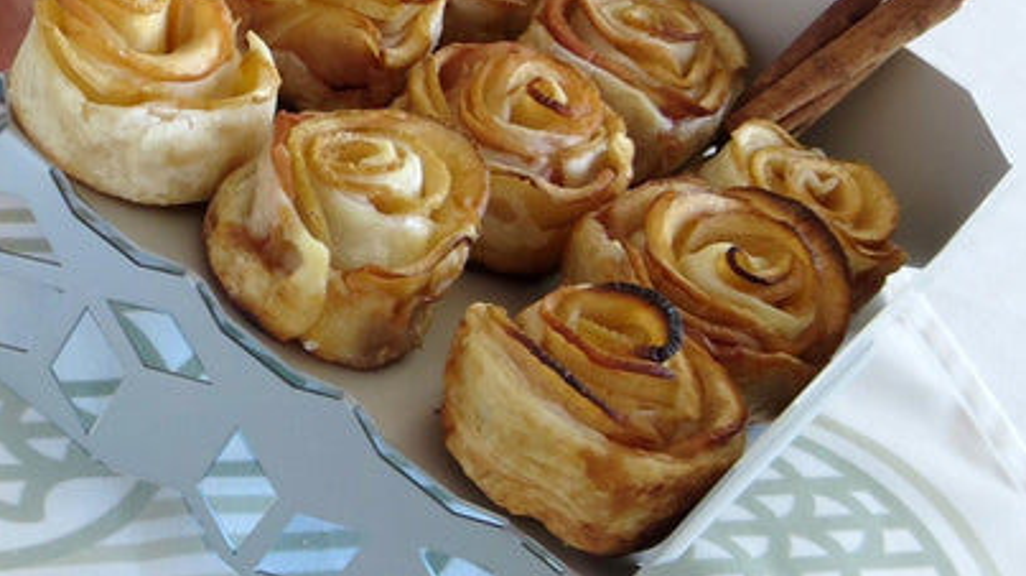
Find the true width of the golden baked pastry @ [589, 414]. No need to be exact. 7 centimeters.
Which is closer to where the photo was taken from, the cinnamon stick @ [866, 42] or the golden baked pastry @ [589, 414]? The golden baked pastry.
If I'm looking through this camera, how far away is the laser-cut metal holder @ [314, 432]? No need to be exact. 69 centimeters.
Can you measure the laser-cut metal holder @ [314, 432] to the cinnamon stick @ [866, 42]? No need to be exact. 23 centimeters.
